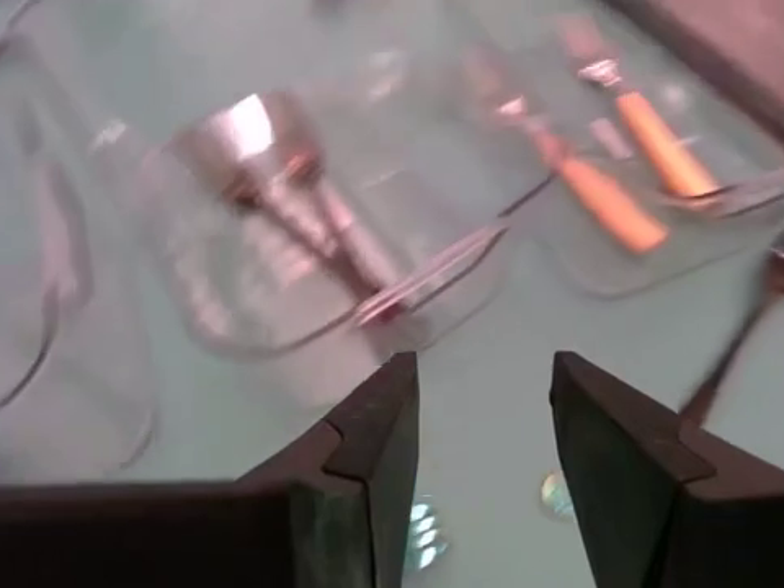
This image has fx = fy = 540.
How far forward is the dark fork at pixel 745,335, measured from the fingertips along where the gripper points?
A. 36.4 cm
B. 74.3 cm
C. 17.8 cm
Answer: C
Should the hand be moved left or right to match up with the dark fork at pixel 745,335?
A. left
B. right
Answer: B
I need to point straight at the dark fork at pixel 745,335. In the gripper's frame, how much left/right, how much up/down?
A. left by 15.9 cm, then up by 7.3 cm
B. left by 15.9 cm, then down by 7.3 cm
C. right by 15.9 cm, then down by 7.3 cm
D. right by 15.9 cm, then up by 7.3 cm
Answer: C
